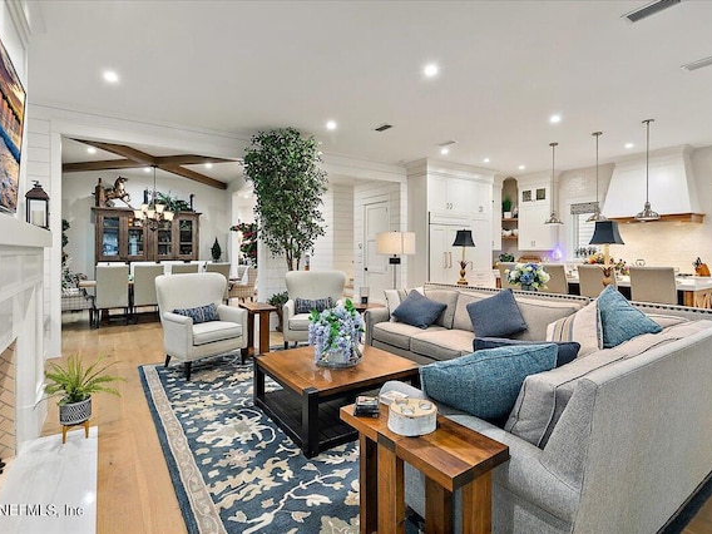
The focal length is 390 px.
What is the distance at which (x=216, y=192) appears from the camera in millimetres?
9705

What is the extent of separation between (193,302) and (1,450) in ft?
7.11

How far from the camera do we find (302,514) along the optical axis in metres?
1.81

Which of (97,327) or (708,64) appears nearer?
(708,64)

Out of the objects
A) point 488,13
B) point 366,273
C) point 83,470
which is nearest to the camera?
point 83,470

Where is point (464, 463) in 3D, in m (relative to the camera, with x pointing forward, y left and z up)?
(1.15, -0.32, -0.57)

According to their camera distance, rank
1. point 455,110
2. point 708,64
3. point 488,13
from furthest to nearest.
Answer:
point 455,110 → point 708,64 → point 488,13

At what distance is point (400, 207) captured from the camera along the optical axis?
7299 millimetres

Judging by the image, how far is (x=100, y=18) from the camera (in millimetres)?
2717

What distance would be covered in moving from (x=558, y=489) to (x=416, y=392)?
646 mm

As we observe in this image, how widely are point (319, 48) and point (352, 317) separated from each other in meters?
2.17

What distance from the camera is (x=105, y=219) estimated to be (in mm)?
8131

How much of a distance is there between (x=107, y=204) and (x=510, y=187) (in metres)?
8.93

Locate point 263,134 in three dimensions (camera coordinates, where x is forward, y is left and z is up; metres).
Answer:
(5.20, 1.24, 1.77)

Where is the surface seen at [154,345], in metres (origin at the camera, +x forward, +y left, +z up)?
(4.90, 2.55, -0.99)

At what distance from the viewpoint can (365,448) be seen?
153 cm

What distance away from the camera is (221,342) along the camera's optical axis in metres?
3.77

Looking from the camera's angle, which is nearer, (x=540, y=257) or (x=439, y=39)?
(x=439, y=39)

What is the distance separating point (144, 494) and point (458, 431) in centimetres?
164

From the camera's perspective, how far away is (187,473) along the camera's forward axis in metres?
2.12

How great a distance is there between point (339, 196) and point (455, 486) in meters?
8.13

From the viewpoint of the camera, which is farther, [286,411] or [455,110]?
[455,110]

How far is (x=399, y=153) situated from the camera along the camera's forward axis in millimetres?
6472
